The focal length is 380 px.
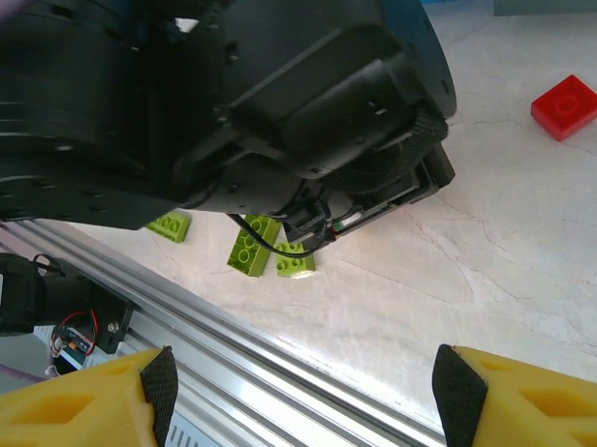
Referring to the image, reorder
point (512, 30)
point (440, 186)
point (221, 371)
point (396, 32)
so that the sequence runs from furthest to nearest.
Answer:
point (221, 371), point (512, 30), point (440, 186), point (396, 32)

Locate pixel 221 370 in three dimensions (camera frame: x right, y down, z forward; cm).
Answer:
(-8.0, 15.2, 39.3)

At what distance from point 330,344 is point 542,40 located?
0.308m

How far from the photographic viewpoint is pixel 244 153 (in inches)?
5.43

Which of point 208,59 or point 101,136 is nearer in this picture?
point 101,136

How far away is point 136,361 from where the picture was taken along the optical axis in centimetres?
8.1

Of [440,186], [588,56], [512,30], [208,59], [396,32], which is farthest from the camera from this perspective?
[512,30]

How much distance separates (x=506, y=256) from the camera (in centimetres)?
28.7

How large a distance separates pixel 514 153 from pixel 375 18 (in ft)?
0.833

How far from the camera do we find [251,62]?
112 mm

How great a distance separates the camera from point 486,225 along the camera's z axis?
29.8 cm

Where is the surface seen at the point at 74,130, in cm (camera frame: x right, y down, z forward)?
(-5.8, -2.4, 9.8)

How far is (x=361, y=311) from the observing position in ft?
1.093

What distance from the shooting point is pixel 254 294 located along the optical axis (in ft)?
1.281

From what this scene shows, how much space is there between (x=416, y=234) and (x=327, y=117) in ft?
0.737

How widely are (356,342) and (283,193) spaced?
0.200 meters

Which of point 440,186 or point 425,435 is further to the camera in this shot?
point 425,435

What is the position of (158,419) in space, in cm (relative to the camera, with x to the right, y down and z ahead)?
(-3.1, 4.3, 8.3)

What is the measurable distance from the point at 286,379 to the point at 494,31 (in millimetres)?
361

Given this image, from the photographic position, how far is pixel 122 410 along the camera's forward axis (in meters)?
0.067

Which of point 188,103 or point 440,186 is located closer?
point 188,103

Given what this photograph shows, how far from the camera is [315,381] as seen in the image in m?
0.343

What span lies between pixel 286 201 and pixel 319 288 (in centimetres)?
18.7
